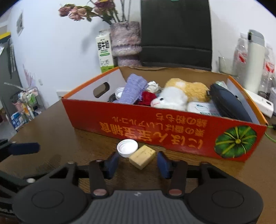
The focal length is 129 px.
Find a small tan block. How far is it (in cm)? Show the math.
Pixel: (142, 156)
Edge pixels: (132, 165), (151, 148)
Size in the image = √((151 - 132)² + (165 - 148)²) = 25 px
Actual size ≈ 3.4 cm
Distance from the camera = focal length · actual size / size in the image = 129 · 3.4 / 25 = 17.5 cm
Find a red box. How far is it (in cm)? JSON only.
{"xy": [155, 124], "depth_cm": 15.6}
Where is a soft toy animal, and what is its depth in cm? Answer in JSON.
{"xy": [179, 96], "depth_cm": 21.5}
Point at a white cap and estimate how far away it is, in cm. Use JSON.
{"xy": [127, 147], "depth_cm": 18.0}
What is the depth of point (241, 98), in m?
0.18
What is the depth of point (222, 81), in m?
0.24
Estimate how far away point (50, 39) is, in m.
0.71
